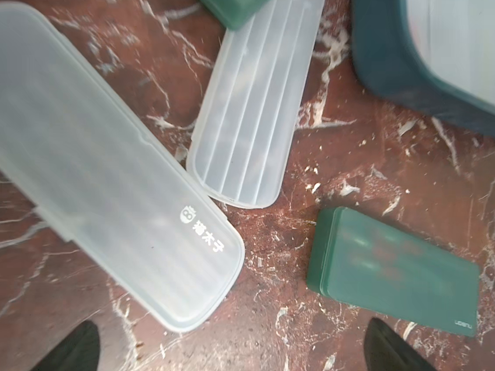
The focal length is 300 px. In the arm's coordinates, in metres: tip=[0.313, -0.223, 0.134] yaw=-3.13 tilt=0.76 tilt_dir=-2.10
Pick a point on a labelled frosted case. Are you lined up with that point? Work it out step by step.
Labelled frosted case: pixel (5, 77)
Going straight down, the gripper lands at: (155, 272)
Offset right in the picture ≈ -0.091 m
Offset up in the picture ≈ 0.108 m
Picture right, in the arm's axes = (cos(yaw), sin(yaw)) = (cos(-3.13), sin(-3.13)) = (-1.000, -0.012)
Picture up, in the arm's axes = (-sin(yaw), cos(yaw)) = (0.012, -1.000)
Move = offset right · picture right + offset up · picture up = -0.091 · (-1.000, -0.012) + 0.108 · (0.012, -1.000) = (0.092, -0.107) m
Goal = tip + move = (0.313, -0.223) + (0.092, -0.107) = (0.405, -0.330) m
Distance to move = √(0.092² + (-0.107)²) = 0.141 m
Lined up (within 0.02 m)? 0.141 ≥ 0.02, so no
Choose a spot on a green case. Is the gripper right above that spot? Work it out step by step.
Green case: pixel (376, 269)
Going straight down, the gripper lands at: (155, 272)
Offset right in the picture ≈ 0.182 m
Offset up in the picture ≈ -0.009 m
Picture right, in the arm's axes = (cos(yaw), sin(yaw)) = (cos(-3.13), sin(-3.13)) = (-1.000, -0.012)
Picture up, in the arm's axes = (-sin(yaw), cos(yaw)) = (0.012, -1.000)
Move = offset right · picture right + offset up · picture up = 0.182 · (-1.000, -0.012) + (-0.009) · (0.012, -1.000) = (-0.182, 0.007) m
Goal = tip + move = (0.313, -0.223) + (-0.182, 0.007) = (0.131, -0.216) m
Distance to move = √((-0.182)² + 0.007²) = 0.182 m
Lined up (within 0.02 m)? 0.182 ≥ 0.02, so no
